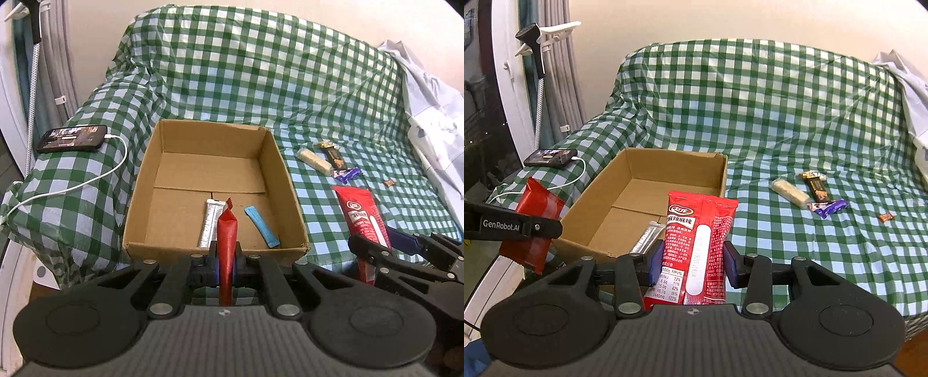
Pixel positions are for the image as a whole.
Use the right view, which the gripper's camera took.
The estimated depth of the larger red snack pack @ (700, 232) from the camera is 5.7 inches.
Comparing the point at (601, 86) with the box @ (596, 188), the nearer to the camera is the box @ (596, 188).
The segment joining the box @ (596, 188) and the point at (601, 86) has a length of 31.6 inches.
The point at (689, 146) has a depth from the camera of 31.1 inches.
